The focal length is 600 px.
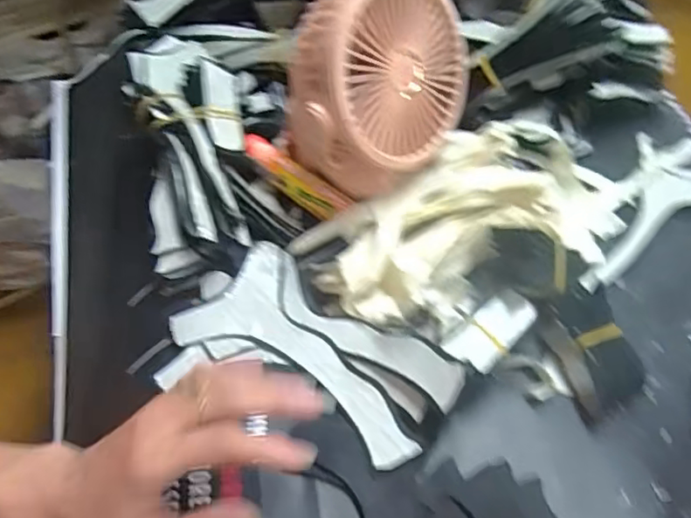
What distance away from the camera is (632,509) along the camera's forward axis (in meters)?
0.346

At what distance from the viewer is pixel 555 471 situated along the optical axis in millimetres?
358

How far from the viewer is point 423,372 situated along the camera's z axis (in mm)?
358

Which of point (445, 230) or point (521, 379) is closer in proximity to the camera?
point (521, 379)

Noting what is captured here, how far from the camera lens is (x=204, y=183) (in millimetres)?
436

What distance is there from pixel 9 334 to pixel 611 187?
42.97 inches

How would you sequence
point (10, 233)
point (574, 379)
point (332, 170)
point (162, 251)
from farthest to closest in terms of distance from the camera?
point (10, 233) > point (332, 170) > point (162, 251) > point (574, 379)

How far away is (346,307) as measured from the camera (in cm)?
41.8

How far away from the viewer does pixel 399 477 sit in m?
0.347

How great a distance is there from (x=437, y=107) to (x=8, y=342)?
1013 millimetres

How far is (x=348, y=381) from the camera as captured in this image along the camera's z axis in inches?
15.04

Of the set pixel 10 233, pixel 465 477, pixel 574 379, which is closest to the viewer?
pixel 465 477

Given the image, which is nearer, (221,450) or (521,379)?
(221,450)

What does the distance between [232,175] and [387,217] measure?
127mm

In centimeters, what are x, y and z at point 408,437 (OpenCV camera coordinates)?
(3.8, 10.8, 35.7)

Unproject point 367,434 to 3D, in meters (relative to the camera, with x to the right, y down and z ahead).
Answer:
(0.013, 0.107, 0.359)

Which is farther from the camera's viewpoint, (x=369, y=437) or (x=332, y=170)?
(x=332, y=170)

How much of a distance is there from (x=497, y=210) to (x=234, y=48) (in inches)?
10.70

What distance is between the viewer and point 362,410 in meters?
0.368

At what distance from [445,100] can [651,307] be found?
214mm

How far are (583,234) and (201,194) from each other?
0.287m

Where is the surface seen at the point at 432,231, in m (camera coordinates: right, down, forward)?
(0.064, -0.020, 0.441)

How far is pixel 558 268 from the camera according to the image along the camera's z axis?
40.6cm
